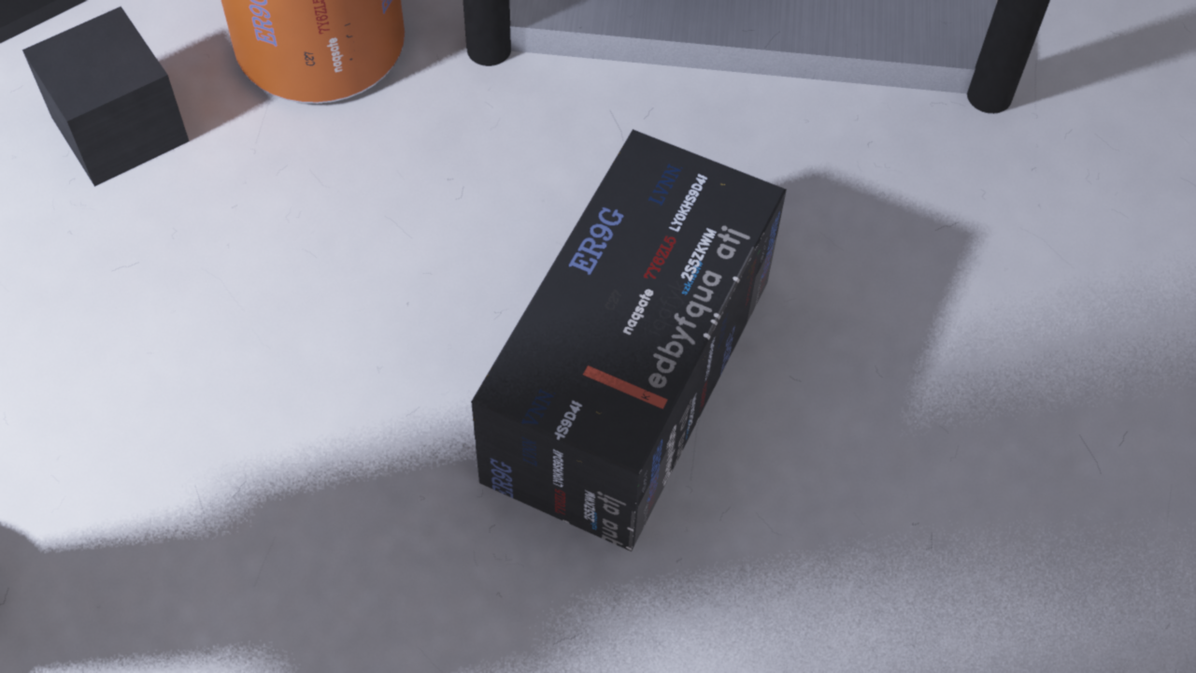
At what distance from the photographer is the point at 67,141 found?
0.666 m

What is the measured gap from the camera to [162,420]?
606mm

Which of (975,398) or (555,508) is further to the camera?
(975,398)

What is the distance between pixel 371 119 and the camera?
681 millimetres

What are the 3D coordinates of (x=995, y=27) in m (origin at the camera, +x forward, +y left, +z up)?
(0.651, -0.161, 0.125)

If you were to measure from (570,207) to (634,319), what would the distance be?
0.381ft

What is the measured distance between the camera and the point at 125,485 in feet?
1.942

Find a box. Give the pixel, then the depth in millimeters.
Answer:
[626,338], 552 millimeters

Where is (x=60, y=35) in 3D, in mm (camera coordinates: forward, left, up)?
(645, 216, 121)

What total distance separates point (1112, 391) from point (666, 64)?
0.764ft

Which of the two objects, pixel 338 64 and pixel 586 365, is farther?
pixel 338 64

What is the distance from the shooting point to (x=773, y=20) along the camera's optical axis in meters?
0.693

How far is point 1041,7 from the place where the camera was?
2.079 feet

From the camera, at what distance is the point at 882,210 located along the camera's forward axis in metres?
0.662

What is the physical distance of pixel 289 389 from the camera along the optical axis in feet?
2.014

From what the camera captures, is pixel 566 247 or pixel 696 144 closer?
pixel 566 247

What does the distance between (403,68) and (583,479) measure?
9.23 inches

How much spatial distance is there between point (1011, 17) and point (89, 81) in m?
0.367
